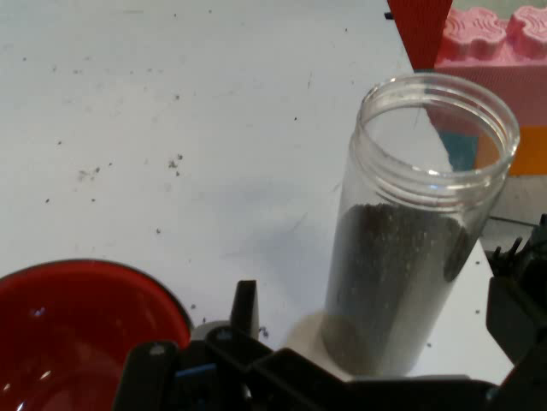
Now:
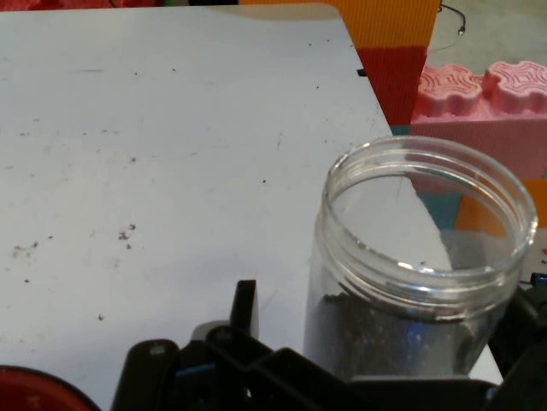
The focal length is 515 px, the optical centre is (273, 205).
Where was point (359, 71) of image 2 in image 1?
[386, 14]
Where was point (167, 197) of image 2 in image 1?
[209, 131]
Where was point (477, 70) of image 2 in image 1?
[503, 14]
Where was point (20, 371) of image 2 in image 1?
[107, 263]
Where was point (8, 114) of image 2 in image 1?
[61, 52]
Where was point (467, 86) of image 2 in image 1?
[492, 31]
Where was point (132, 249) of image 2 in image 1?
[181, 176]
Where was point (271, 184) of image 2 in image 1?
[302, 122]
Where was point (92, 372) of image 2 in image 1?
[154, 274]
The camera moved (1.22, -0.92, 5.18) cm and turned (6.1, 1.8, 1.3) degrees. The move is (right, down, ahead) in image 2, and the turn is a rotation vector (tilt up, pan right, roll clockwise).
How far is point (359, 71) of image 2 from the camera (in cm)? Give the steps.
Same point in image 1: (386, 14)
Lens distortion: small
Without the rotation = (386, 14) rotated by (-6.1, -1.8, -1.3) degrees = (362, 73)
Shift in x = 362 - 359 = 3 px, too small to triangulate
Estimated depth ~ 57.8 cm
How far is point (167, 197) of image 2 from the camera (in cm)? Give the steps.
Same point in image 1: (209, 131)
Lens distortion: small
Without the rotation = (209, 131) rotated by (-6.1, -1.8, -1.3) degrees = (192, 188)
Shift in x = 192 - 167 = 25 px
Pixels from centre = 192 - 273 = -81 px
Depth = (focal length * move right - pixels from centre * move ahead) / shift = (515 * 1.22 - (-81) * 5.18) / 25 = (628.3 - (-419.58)) / 25 = 1047.88 / 25 = 41.9 cm
